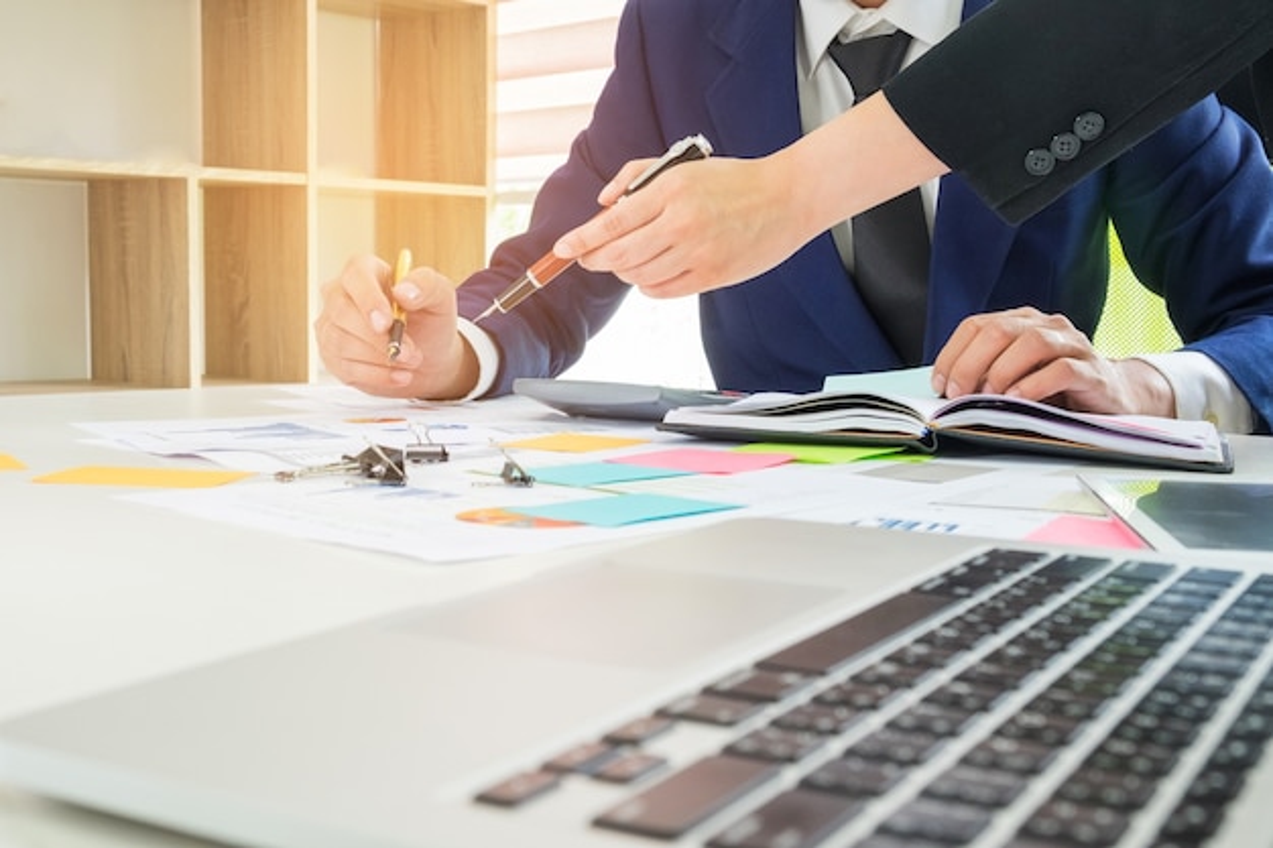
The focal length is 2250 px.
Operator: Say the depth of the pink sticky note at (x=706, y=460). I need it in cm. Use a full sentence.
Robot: Seen from the camera, the pink sticky note at (x=706, y=460) lies at a depth of 104.3 cm.
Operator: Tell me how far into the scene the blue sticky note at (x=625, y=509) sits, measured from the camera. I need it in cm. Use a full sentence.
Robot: From where the picture was taken, the blue sticky note at (x=625, y=509) is about 88.1 cm away.
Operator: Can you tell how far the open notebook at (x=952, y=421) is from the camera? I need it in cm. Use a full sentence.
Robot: The z-distance from the camera to the open notebook at (x=952, y=421) is 106.0 cm.
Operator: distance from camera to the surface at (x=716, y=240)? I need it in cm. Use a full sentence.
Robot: The camera's distance to the surface at (x=716, y=240) comes out to 111.7 cm.
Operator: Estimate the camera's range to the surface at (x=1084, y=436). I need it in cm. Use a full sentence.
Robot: The camera is separated from the surface at (x=1084, y=436) by 104.2 cm.
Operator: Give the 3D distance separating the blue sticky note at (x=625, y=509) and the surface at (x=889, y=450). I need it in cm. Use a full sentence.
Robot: Going straight from the blue sticky note at (x=625, y=509) to the surface at (x=889, y=450) covers 24.7 cm.
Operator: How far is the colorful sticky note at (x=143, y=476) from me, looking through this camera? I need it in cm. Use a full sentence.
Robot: The colorful sticky note at (x=143, y=476) has a depth from the camera of 96.9 cm.
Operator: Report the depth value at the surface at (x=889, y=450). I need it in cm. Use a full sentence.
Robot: The surface at (x=889, y=450) is at a depth of 109.1 cm.
